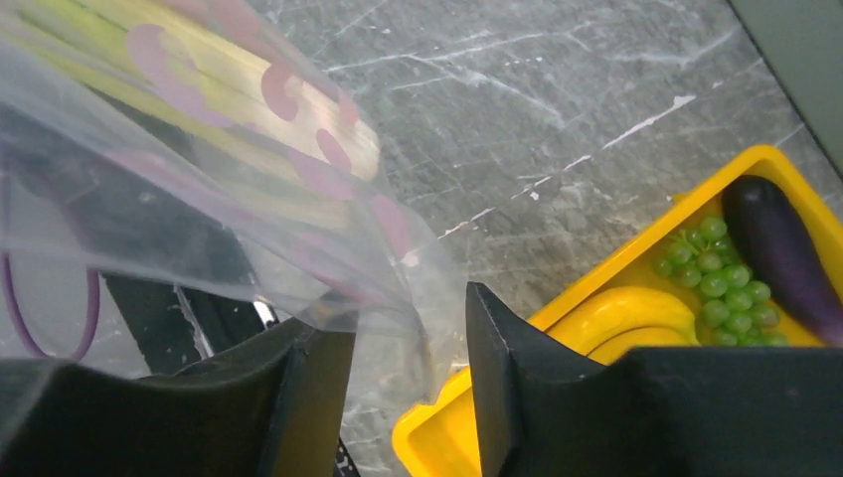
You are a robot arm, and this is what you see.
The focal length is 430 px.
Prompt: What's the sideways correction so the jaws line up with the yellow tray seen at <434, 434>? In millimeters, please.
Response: 10 mm right

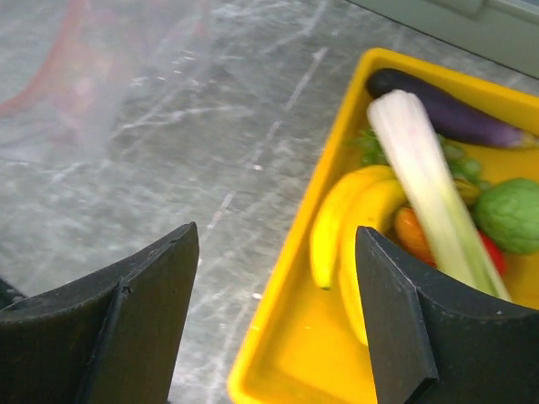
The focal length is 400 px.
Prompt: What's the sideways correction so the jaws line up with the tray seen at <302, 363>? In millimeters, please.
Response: 16 mm right

